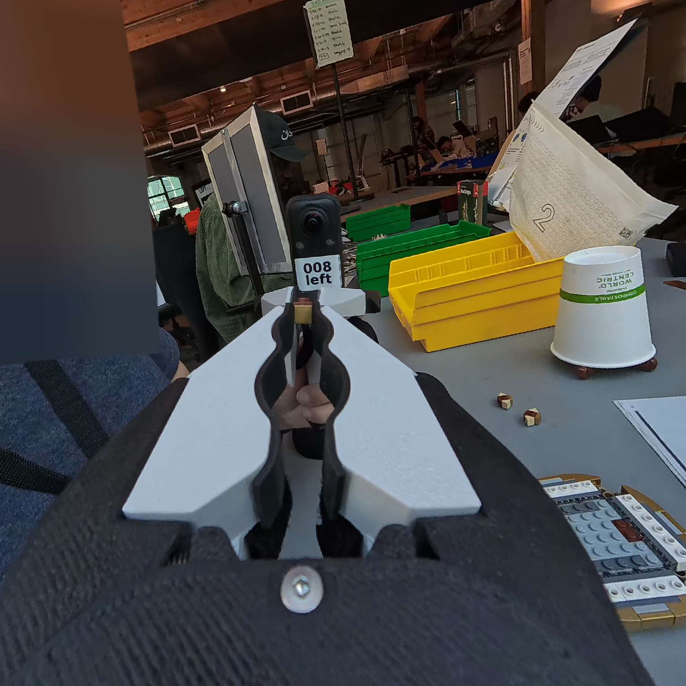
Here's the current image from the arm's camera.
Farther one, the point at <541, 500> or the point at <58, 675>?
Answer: the point at <541, 500>
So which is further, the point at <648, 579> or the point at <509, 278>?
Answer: the point at <509, 278>
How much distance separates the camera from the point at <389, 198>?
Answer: 2216 mm
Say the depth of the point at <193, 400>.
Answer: 84 mm
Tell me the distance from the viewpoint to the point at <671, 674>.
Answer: 201 mm
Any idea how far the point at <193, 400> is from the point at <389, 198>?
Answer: 2330 mm
